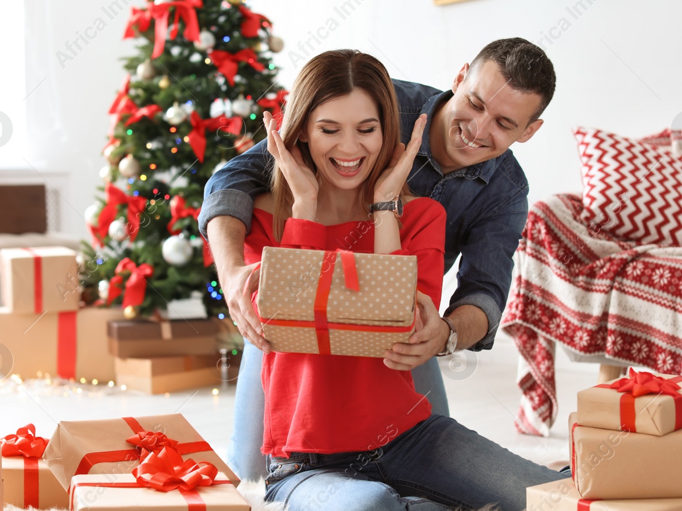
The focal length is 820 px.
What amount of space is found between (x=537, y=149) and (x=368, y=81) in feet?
7.16

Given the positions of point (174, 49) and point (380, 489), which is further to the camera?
point (174, 49)

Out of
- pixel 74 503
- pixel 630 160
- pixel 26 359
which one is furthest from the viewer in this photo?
pixel 26 359

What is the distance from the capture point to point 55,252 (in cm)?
329

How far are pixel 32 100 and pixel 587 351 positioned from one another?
351cm

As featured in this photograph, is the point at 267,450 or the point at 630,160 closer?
the point at 267,450

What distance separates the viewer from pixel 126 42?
16.7 ft

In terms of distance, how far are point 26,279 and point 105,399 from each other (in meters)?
0.59

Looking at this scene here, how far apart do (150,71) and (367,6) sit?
1338 mm

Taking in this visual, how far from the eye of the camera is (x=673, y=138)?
9.47ft

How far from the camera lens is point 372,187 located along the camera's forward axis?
1540 mm

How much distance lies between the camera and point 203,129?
309 centimetres

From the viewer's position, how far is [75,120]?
485 centimetres

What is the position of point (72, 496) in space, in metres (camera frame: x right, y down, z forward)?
(-0.44, 0.39, 1.35)

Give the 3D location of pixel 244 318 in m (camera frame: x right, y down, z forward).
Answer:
(-0.17, 0.11, 1.42)

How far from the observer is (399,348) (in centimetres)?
139

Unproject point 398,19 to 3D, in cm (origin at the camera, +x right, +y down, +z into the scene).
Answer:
(28, -113, 393)

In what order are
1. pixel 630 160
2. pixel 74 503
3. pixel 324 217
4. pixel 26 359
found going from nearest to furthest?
1. pixel 74 503
2. pixel 324 217
3. pixel 630 160
4. pixel 26 359

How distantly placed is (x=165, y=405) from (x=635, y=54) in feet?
7.38

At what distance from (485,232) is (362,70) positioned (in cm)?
49

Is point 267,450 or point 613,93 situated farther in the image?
point 613,93

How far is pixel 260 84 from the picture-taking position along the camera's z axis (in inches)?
125

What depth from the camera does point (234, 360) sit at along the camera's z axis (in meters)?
3.22
